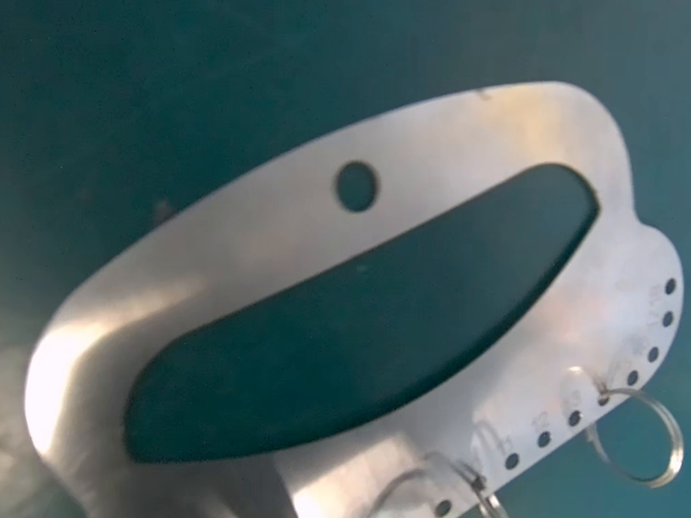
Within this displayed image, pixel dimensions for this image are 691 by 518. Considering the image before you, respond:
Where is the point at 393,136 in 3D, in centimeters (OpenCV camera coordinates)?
(0.9, -1.9, 8.2)

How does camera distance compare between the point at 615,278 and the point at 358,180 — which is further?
the point at 615,278

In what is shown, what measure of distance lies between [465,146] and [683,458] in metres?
0.123

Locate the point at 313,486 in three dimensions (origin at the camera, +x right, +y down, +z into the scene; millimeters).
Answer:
(-6, 43, 89)

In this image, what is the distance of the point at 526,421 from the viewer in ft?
0.340

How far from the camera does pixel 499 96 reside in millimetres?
87

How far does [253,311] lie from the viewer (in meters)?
0.081

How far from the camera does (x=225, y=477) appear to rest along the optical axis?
0.084 meters

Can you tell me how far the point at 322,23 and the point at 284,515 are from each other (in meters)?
0.082

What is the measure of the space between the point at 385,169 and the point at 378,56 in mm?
17

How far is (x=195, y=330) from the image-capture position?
0.078 metres

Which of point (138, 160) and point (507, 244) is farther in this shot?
point (507, 244)

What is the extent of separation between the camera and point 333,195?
8.1cm

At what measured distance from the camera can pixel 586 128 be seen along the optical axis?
0.095 meters

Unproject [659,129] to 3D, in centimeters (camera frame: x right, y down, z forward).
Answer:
(7.2, -2.7, 10.2)

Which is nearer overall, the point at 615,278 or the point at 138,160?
the point at 138,160

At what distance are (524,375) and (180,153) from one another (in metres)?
0.081

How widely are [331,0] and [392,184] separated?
2.8 centimetres

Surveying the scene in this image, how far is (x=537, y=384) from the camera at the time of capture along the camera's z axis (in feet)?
0.337

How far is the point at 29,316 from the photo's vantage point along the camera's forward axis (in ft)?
0.234

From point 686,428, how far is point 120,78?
16.4cm
